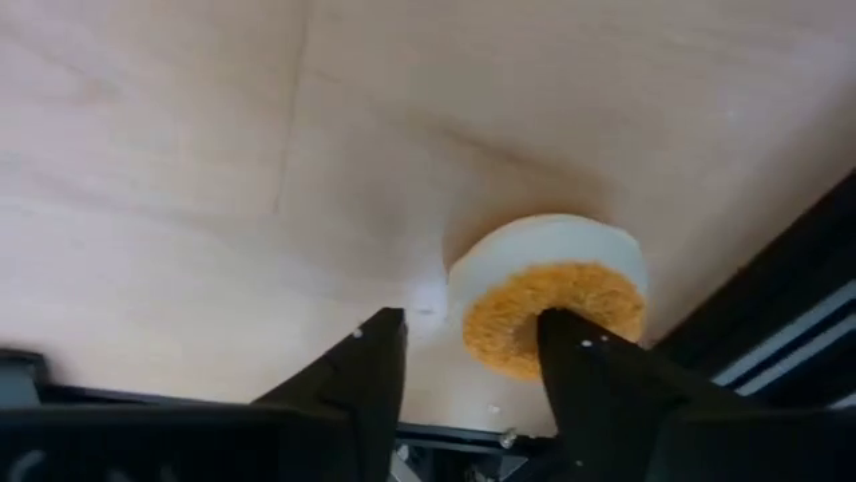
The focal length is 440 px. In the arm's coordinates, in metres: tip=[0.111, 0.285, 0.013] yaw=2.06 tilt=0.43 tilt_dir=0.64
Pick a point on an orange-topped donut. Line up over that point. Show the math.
Orange-topped donut: at (551, 300)
Spot straight below the gripper: (474, 319)
Error right in the image ≈ 0.016 m
Error up in the image ≈ 0.012 m
Image right, in the arm's axes = (cos(yaw), sin(yaw)) = (cos(2.06), sin(2.06)) = (-0.470, 0.883)
Image up, in the arm's axes = (-sin(yaw), cos(yaw)) = (-0.883, -0.470)
Move = error right × image right + error up × image up = 0.016 × (-0.470, 0.883) + 0.012 × (-0.883, -0.470) = (-0.018, 0.008) m
Target = tip + move = (0.111, 0.285) + (-0.018, 0.008) = (0.093, 0.293) m
Distance to move = √((-0.018)² + 0.008²) = 0.01970 m
Already lined up (within 0.02 m)? 0.01970 < 0.02, so yes
